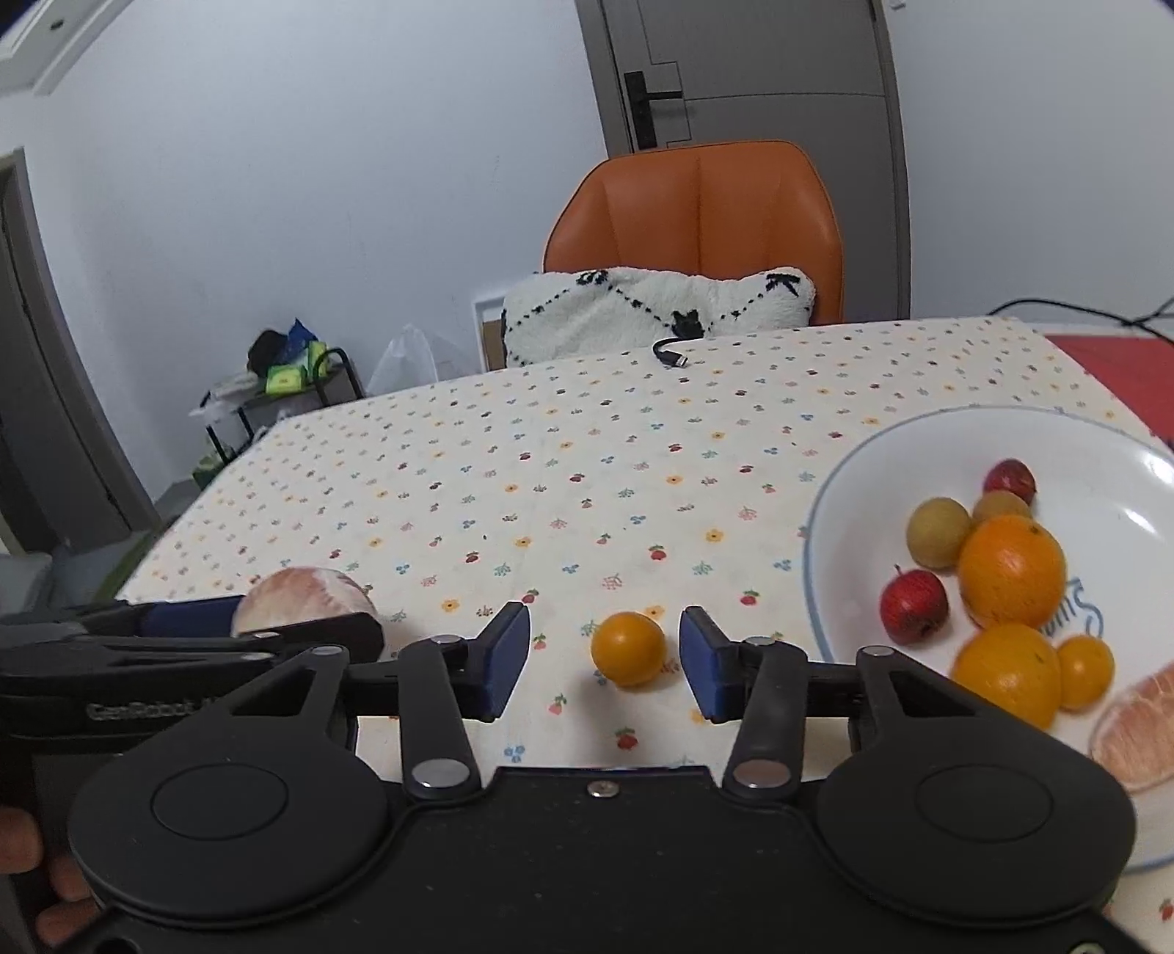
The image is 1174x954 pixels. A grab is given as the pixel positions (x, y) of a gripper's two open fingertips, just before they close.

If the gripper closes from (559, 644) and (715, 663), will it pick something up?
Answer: Yes

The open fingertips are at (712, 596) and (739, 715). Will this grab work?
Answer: No

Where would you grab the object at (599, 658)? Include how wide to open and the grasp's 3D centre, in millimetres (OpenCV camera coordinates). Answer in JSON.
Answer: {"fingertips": [[577, 665], [687, 664]], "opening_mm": 39, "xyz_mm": [10, 62, 183]}

